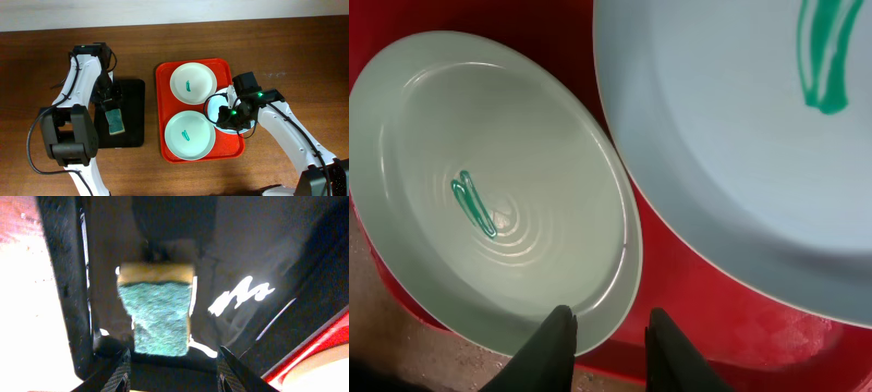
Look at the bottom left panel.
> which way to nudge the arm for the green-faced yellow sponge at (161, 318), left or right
left
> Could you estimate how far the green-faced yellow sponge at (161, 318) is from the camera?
approximately 14.7 cm
